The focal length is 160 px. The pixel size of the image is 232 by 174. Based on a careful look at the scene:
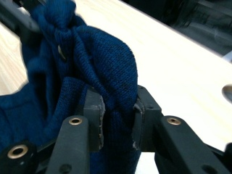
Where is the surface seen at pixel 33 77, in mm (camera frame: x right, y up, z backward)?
(-71, 8, -128)

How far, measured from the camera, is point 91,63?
0.091m

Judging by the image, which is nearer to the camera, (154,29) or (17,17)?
(17,17)

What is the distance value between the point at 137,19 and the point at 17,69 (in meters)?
0.340

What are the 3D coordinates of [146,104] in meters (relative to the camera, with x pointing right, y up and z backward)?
(0.015, -0.009, -0.081)

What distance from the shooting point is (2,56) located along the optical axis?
0.308 meters

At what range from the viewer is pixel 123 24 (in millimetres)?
432

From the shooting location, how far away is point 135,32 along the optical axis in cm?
41.5

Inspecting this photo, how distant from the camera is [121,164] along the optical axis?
0.099 metres

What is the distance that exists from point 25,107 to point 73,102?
0.168m

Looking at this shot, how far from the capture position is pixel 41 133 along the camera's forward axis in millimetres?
201

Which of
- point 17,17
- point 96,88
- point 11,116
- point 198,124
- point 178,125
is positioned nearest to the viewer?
point 178,125

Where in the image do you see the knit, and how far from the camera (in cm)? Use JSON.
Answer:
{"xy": [107, 72], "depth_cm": 8.5}

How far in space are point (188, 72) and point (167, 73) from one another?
0.044 meters

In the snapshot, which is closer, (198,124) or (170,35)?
(198,124)

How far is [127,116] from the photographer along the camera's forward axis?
8.9cm

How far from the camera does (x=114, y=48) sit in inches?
3.33

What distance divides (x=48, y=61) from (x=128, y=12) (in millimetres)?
416
